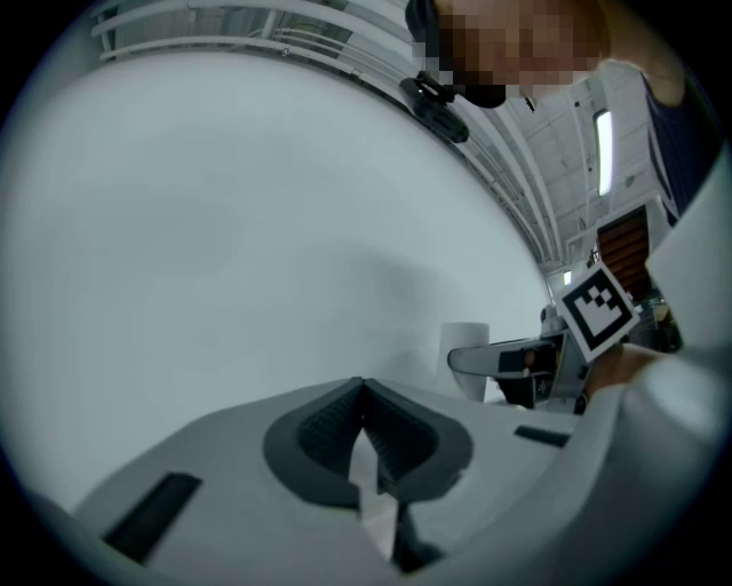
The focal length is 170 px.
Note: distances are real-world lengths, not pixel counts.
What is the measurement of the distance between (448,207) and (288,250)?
502mm

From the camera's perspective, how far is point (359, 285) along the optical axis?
0.713 ft

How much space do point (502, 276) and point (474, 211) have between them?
0.310 m

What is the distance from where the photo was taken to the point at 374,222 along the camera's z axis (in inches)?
10.43

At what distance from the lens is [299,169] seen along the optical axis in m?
0.217

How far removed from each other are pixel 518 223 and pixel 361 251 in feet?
8.015

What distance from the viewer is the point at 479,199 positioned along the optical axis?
2.716 ft

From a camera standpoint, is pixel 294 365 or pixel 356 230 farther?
pixel 356 230

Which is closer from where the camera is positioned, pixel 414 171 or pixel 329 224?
pixel 329 224

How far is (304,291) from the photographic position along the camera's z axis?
179mm

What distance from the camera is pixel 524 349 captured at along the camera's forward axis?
118mm

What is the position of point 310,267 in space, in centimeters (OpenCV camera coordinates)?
(-6.4, -2.9, 18.9)

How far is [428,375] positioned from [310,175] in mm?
353

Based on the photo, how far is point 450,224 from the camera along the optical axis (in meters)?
0.431

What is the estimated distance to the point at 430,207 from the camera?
40.1 centimetres

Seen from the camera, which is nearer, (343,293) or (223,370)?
(223,370)

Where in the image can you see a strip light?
(604,134)

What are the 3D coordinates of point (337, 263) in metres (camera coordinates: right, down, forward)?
(-0.036, -0.036, 0.209)
